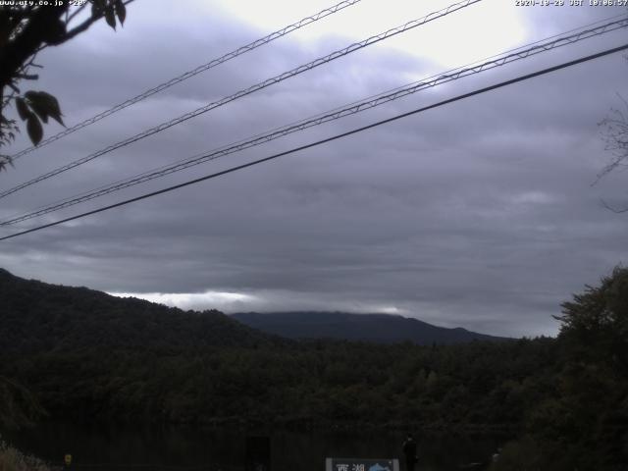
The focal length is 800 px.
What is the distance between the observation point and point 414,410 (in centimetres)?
7481

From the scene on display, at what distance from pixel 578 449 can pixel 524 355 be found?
173 ft

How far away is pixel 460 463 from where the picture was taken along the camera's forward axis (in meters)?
38.0

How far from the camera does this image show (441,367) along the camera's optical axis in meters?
79.3

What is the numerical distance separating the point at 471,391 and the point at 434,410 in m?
3.85

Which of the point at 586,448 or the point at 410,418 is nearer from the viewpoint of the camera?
the point at 586,448

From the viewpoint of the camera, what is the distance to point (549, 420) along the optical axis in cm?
2306

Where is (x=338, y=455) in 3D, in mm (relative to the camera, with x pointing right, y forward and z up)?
(1282, 42812, -11748)

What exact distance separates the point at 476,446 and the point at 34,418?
1892 inches

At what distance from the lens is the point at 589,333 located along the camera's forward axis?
77.6ft

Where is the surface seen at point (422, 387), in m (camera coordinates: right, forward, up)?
(10.55, 78.12, -14.75)

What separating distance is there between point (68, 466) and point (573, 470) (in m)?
16.9

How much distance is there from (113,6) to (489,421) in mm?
69350

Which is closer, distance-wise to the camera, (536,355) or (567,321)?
(567,321)

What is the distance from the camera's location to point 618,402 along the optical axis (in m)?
21.1

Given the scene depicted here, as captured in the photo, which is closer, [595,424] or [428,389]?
[595,424]

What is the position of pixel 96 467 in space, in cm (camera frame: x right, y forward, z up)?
(-854, 3155, -912)

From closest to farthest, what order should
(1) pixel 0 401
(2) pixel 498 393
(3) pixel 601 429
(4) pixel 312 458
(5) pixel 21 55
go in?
(5) pixel 21 55 → (1) pixel 0 401 → (3) pixel 601 429 → (4) pixel 312 458 → (2) pixel 498 393

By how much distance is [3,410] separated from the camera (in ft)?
29.8

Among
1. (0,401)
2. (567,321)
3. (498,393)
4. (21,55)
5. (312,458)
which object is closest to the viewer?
(21,55)

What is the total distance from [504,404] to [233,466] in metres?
40.7

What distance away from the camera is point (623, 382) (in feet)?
70.4

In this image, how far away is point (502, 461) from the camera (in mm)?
26438
